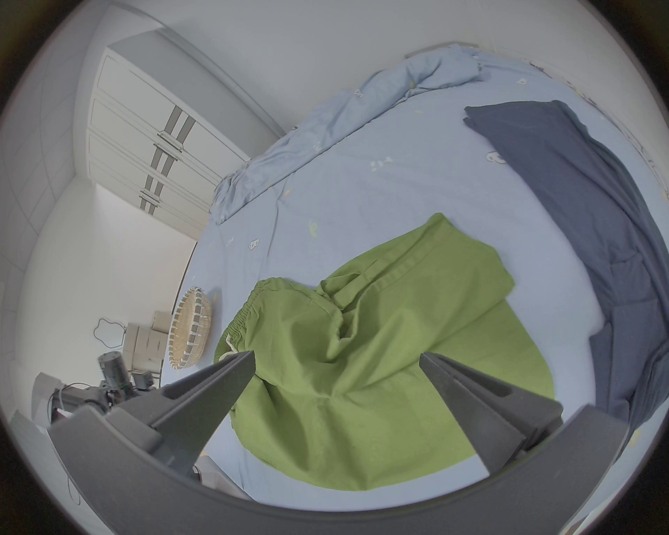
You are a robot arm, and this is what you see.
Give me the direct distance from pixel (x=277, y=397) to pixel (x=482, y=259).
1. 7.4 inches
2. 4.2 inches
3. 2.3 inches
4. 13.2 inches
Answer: 4
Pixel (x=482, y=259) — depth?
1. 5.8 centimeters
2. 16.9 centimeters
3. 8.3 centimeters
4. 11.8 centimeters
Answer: 2
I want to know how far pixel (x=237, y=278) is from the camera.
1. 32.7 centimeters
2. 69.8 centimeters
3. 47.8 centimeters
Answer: 3
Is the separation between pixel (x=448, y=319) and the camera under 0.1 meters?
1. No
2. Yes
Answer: 1
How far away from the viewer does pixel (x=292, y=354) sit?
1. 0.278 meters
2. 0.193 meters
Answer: 2
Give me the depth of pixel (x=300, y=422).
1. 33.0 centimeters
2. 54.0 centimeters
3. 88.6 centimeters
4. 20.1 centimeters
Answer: 4
